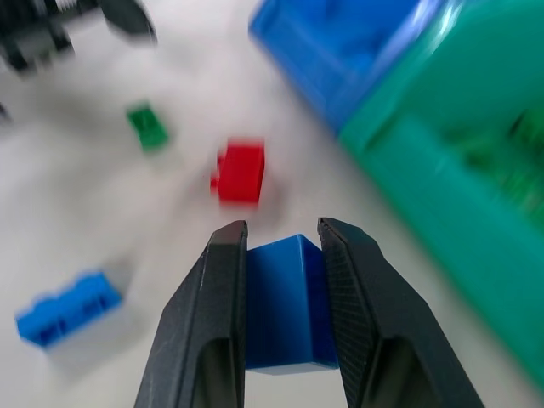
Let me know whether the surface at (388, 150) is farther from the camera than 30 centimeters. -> No.
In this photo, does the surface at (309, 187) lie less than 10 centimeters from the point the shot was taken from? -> No.
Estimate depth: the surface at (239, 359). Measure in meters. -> Roughly 0.062 meters.
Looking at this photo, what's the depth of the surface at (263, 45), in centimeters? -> Roughly 21.4 centimeters.
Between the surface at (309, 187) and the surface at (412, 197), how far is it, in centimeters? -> Roughly 6.2 centimeters.
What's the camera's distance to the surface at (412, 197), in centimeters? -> Roughly 12.9 centimeters.
